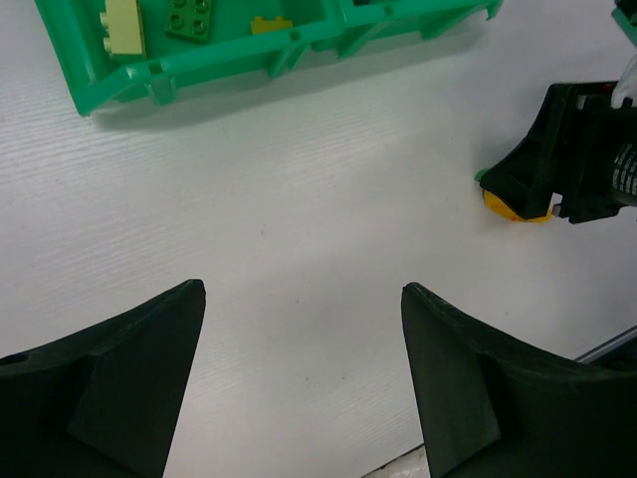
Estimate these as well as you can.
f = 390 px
Input: Depth-wise, the point at (458, 414) or the point at (264, 107): which comes first?
Output: The point at (458, 414)
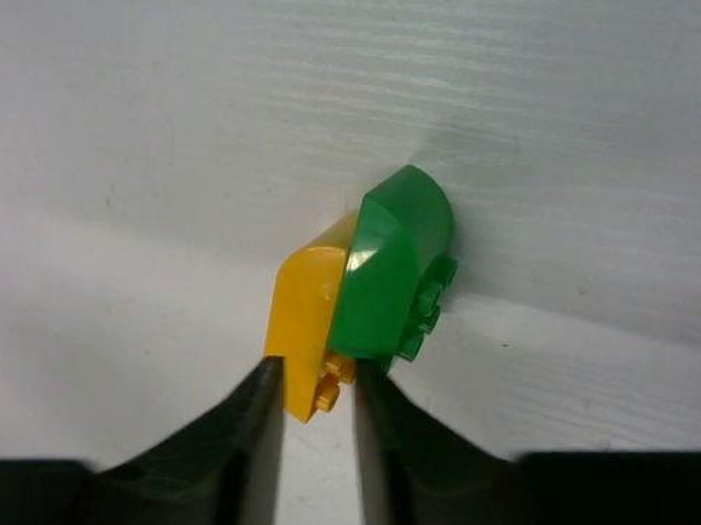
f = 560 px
Input: Depth-wise, the point at (543, 304) or the point at (47, 180): which comes first?
Output: The point at (543, 304)
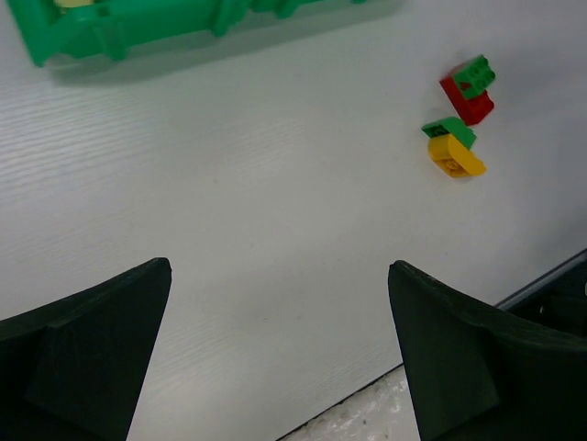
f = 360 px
Input: Depth-wise, the point at (431, 330) or the point at (327, 107): which comes first?
Output: The point at (431, 330)
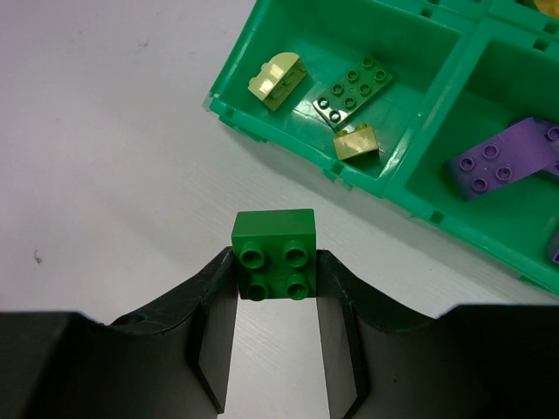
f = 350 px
Input: Depth-wise, the point at (50, 345) or the point at (357, 365): which comes first?
Output: The point at (50, 345)
